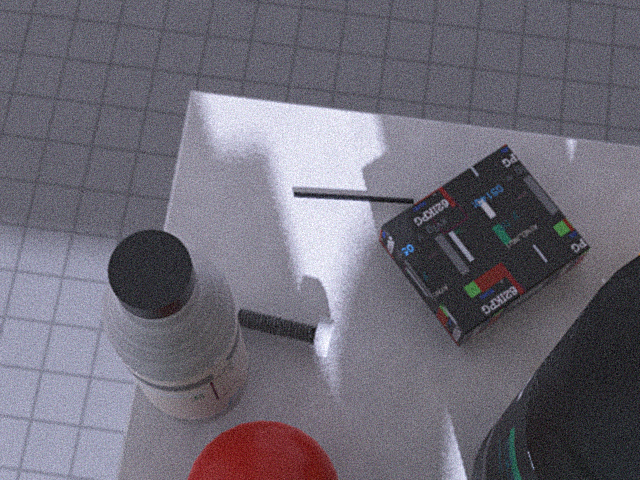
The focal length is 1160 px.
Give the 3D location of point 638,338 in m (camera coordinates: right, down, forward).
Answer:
(0.084, 0.026, 0.307)

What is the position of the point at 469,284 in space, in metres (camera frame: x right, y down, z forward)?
(0.071, 0.021, 0.555)

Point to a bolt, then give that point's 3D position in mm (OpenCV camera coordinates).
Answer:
(291, 329), at (-14, 43, 559)

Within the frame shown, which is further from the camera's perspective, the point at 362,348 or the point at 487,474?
the point at 362,348

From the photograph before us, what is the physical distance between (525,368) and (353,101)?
862 mm

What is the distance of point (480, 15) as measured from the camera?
1.434 metres

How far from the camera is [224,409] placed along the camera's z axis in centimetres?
54.7

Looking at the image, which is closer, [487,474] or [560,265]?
[487,474]

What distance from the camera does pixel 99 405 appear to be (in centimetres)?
127.3

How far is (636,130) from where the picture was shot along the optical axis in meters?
1.382

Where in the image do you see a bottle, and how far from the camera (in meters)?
(175, 327), 0.431 meters

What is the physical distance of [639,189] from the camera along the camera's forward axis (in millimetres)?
597

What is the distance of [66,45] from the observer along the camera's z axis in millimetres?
1420

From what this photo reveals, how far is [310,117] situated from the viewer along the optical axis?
611 millimetres

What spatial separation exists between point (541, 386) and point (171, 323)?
13.7 cm

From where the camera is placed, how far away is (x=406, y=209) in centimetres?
56.8

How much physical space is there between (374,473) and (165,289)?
0.186 metres

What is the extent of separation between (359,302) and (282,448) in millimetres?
107

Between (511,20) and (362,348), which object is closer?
(362,348)
